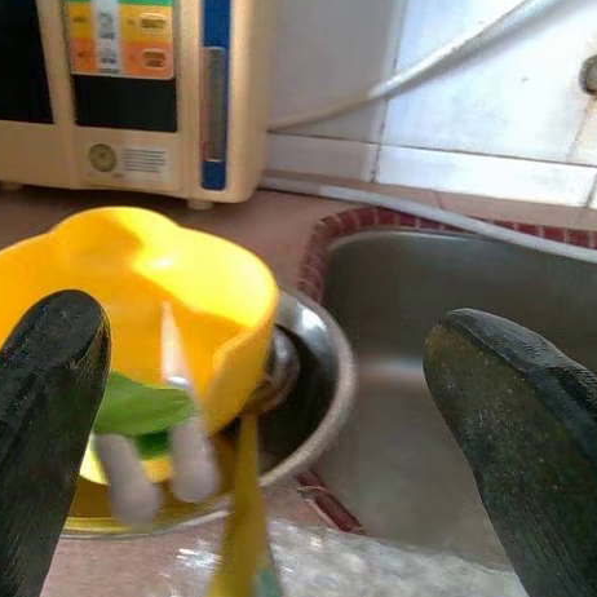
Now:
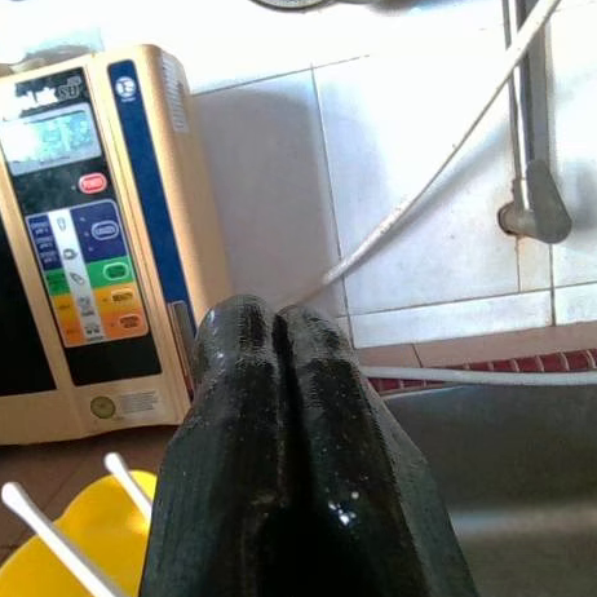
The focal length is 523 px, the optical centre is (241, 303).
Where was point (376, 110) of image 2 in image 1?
out of view
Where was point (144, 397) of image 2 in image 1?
[150, 156]
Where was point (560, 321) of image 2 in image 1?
[596, 204]
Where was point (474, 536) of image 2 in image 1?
hidden
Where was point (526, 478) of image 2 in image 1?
hidden
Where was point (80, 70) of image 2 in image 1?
out of view
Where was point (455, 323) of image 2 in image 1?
[488, 180]
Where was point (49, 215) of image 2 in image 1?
out of view
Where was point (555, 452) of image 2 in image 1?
[543, 327]
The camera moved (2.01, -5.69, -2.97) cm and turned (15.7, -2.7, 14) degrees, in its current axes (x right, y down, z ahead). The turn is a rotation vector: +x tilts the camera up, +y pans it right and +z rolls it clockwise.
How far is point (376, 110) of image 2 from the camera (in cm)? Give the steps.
In image 1: out of view, so can't triangulate
Depth ≈ 48.5 cm
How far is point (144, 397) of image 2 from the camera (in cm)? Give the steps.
In image 1: (150, 156)
Lens distortion: small
Corrected for the turn = (150, 156) rotated by (-15.7, 2.7, -14) degrees = (163, 324)
Shift in y = 324 − 397 = -73 px
Pixels from centre = 324 − 303 = 21 px
Depth = (focal length × move down − pixels from centre × move ahead) / shift = (523 × (-5.69) − 21 × (-2.97)) / (-73) = (-2975.87 − (-62.37)) / (-73) = -2913.5 / (-73) = 39.9 cm
